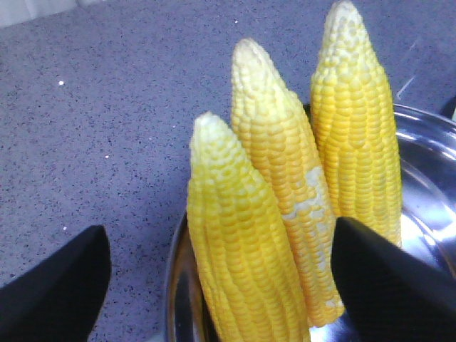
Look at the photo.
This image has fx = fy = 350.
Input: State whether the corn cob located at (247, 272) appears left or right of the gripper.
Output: Right, judging by the image.
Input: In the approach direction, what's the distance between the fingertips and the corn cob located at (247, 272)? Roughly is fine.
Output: Around 3cm to go.
